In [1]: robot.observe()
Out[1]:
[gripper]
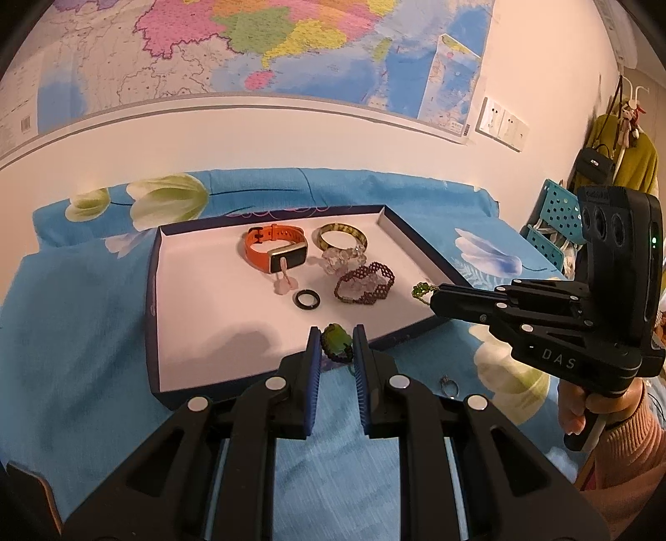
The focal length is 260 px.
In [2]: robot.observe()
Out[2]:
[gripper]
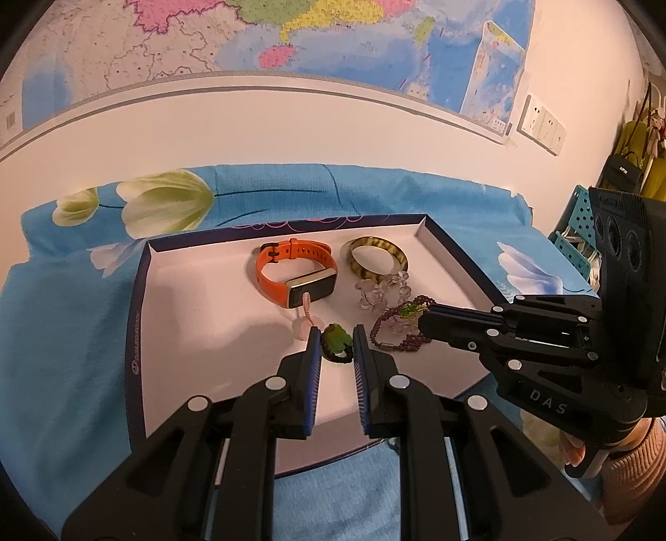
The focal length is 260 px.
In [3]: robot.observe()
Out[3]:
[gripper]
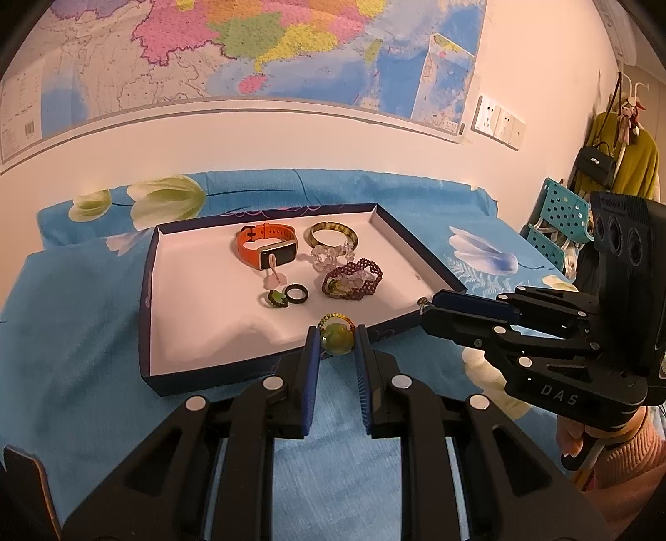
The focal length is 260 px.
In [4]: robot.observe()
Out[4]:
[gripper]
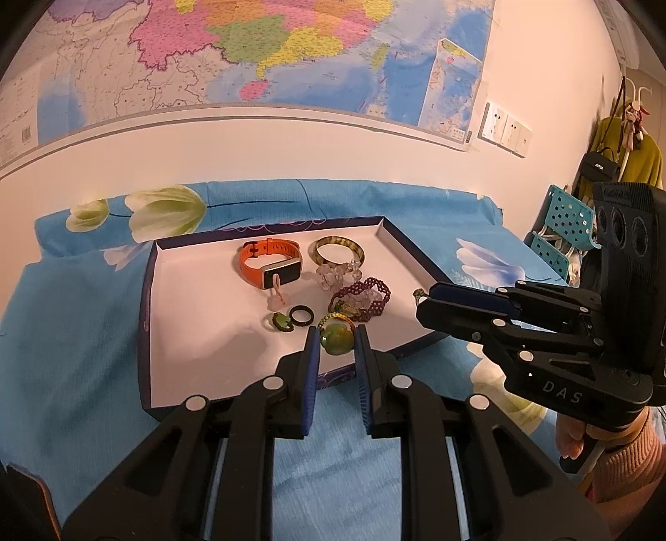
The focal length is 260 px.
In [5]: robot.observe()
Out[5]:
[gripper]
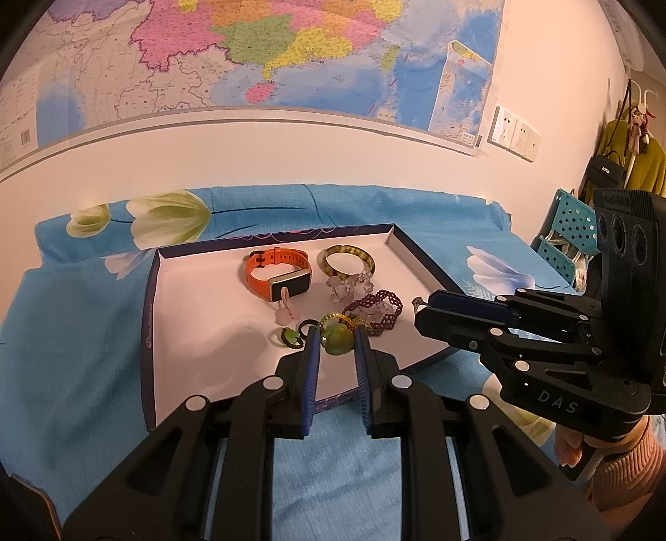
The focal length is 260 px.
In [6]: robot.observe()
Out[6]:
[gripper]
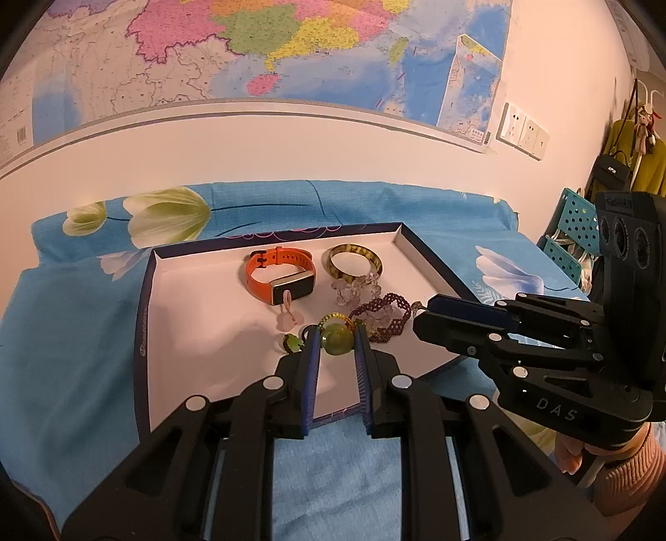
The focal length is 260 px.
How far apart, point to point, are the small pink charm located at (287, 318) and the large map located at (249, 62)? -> My estimate is 28.8 cm.
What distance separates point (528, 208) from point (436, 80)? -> Looks like 56.2 cm.
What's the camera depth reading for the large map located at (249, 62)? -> 21.5 cm or so.
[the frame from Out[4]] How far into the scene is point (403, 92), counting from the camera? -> The depth is 33.4 cm.
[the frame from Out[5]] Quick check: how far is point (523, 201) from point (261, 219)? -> Looks like 75.3 cm.
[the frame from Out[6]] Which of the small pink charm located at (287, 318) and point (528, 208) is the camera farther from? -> Point (528, 208) lies farther out.
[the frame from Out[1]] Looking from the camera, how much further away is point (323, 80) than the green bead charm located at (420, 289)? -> Something like 11.8 cm.
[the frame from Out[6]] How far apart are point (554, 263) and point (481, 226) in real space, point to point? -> Best guess: 19.7 cm.
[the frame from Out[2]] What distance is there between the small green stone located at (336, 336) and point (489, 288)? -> roughly 18.2 cm
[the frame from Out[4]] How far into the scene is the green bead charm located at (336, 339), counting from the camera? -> Roughly 12.2 cm from the viewpoint.
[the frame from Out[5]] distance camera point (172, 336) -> Somewhere near 17.7 cm.
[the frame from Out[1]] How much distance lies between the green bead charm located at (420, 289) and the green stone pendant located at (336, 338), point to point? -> About 8.1 cm.
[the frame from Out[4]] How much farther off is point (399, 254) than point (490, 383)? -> Estimated 13.2 cm.
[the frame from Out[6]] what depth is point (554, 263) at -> 40.7 cm.
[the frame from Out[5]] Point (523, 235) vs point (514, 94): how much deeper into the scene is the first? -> Close to 38.4 cm.
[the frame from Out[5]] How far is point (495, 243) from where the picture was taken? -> Maybe 44.3 cm.
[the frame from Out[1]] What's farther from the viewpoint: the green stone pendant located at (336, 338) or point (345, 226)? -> point (345, 226)
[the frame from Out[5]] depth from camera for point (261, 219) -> Point (261, 219) sits about 34.1 cm away.
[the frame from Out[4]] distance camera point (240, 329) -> Close to 20.3 cm.
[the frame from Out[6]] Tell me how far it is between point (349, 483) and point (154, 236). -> Approximately 34.5 cm.
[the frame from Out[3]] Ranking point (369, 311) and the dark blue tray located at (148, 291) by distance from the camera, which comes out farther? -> Point (369, 311), by depth.
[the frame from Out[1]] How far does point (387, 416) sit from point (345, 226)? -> approx 28.1 cm
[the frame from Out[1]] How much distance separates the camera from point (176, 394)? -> That's 11.7 cm.
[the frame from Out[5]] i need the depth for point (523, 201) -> It's roughly 61.7 cm from the lens.
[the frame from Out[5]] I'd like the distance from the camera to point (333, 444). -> I'd estimate 14.6 cm.
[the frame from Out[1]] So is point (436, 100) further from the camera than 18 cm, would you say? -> Yes.
